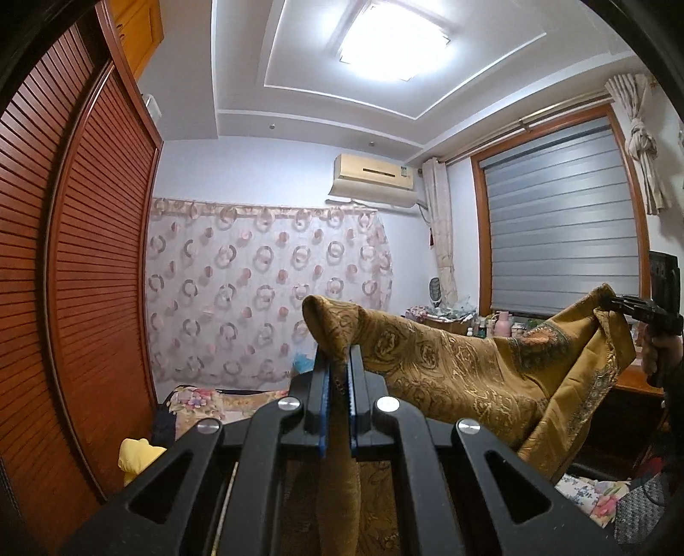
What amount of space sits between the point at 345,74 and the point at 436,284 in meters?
2.087

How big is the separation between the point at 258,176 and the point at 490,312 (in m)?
2.334

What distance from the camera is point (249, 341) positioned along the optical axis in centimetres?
205.4

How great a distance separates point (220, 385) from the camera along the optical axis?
1.947 meters

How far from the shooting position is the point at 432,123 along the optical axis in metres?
1.860

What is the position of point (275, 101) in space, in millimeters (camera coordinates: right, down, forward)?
(-482, -1394, 1607)

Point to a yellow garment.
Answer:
[137, 458]

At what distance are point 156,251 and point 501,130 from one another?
9.856ft

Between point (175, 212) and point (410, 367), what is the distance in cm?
225.0

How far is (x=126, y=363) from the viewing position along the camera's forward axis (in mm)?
761

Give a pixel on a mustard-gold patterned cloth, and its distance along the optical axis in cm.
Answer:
(466, 368), 15.2 cm

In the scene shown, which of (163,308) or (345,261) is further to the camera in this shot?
(345,261)

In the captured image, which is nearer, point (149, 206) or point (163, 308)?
point (149, 206)

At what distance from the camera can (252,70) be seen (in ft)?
4.064

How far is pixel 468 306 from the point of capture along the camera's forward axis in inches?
84.49

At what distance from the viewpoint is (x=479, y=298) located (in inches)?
81.59

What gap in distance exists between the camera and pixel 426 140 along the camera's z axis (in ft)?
7.054

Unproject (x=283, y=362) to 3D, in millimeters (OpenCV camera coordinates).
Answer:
(-478, 667, 2160)
